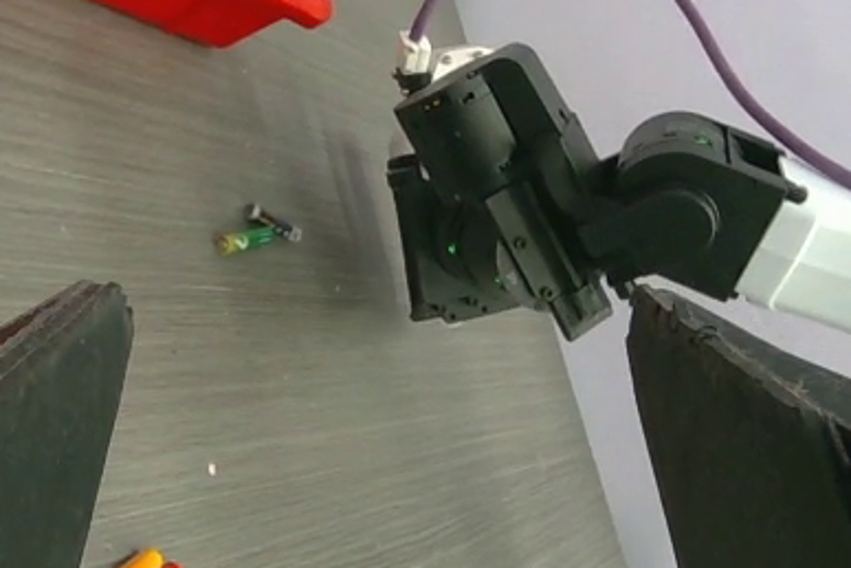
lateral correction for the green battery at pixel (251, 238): left
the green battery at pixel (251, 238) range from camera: 48.2 cm
